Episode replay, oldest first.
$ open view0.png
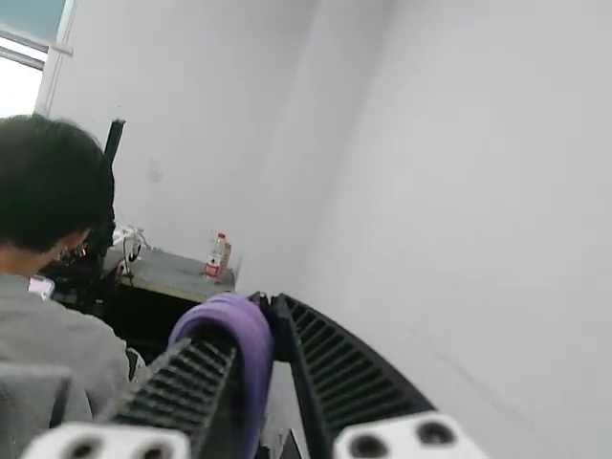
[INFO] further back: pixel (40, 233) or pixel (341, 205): pixel (341, 205)
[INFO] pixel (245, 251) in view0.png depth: 1.92 meters
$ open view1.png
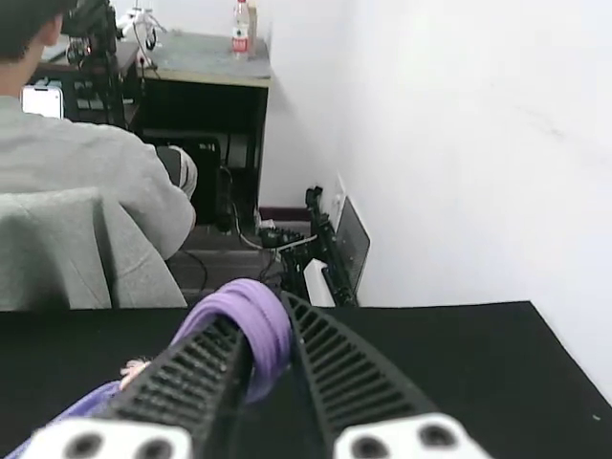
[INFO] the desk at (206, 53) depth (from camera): 1.67 meters
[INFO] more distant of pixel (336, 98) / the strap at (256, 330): pixel (336, 98)
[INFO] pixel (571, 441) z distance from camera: 0.45 meters
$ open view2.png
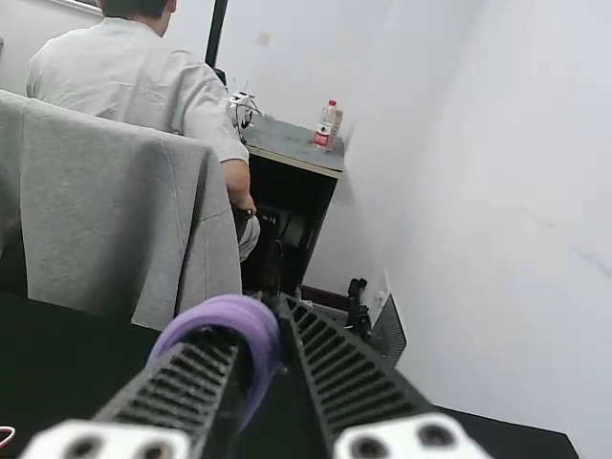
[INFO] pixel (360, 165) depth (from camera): 1.83 meters
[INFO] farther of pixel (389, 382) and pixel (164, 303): pixel (164, 303)
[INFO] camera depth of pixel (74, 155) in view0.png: 0.63 meters
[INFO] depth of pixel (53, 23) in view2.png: 1.83 meters
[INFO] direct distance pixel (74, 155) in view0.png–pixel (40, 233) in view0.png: 0.12 meters
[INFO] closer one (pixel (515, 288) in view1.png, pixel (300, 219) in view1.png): pixel (515, 288) in view1.png
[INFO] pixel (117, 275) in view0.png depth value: 1.53 meters
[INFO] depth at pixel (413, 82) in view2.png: 1.69 meters
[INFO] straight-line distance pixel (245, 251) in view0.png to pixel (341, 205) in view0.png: 0.53 meters
